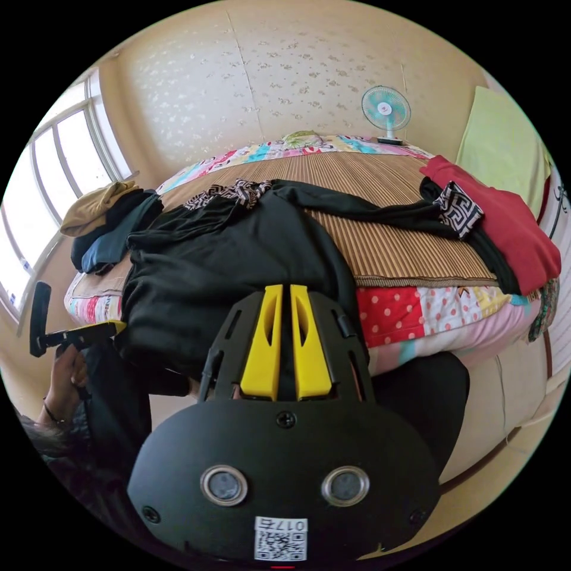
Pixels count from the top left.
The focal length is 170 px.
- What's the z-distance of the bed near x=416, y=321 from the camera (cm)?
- Around 19.2 centimetres
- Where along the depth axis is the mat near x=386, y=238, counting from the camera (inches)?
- Around 11.0 inches
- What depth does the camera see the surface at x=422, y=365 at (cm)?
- Around 18.1 centimetres
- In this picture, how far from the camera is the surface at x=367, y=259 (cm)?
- Around 25.4 centimetres
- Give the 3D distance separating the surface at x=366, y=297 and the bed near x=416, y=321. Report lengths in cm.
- Around 8.4 centimetres
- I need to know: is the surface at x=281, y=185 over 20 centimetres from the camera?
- Yes
